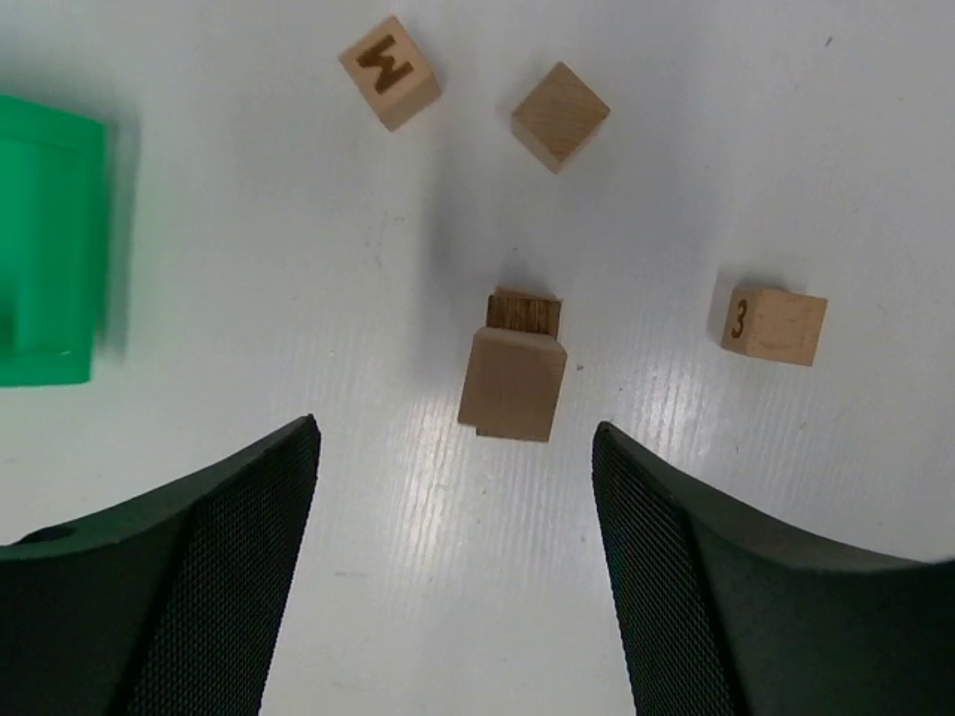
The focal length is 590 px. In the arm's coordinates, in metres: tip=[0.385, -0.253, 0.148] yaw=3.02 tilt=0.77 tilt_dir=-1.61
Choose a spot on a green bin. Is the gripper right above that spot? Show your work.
Green bin: pixel (45, 246)
Where the gripper would land: (472, 394)
Error right in the picture ≈ -0.189 m
Error up in the picture ≈ 0.052 m
Picture right, in the arm's axes = (cos(yaw), sin(yaw)) = (cos(3.02), sin(3.02)) = (-0.993, 0.121)
Picture up, in the arm's axes = (-sin(yaw), cos(yaw)) = (-0.121, -0.993)
Move = error right × picture right + error up × picture up = -0.189 × (-0.993, 0.121) + 0.052 × (-0.121, -0.993) = (0.181, -0.075) m
Goal = tip + move = (0.385, -0.253) + (0.181, -0.075) = (0.566, -0.328) m
Distance to move = √(0.181² + (-0.075)²) = 0.196 m
Lined up (within 0.02 m)? 0.196 ≥ 0.02, so no
